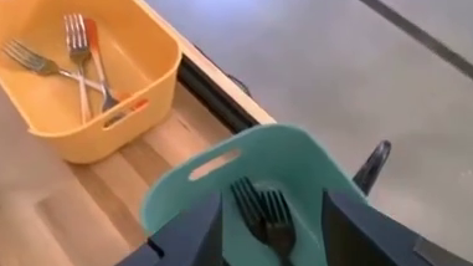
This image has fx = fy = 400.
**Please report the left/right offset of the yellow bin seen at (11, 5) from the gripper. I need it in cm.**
My estimate is 24.2 cm left.

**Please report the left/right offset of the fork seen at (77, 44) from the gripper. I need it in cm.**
My estimate is 18.4 cm left.

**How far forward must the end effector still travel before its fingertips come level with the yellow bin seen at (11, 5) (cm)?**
It's 33.4 cm.

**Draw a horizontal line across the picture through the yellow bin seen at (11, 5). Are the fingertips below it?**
Yes.

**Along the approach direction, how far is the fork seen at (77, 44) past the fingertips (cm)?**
Around 34.8 cm to go.

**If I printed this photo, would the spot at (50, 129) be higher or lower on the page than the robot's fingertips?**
In the photo, the spot at (50, 129) appears higher than the robot's fingertips.

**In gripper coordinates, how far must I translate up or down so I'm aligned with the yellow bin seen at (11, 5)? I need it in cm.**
Move 3.8 cm up.

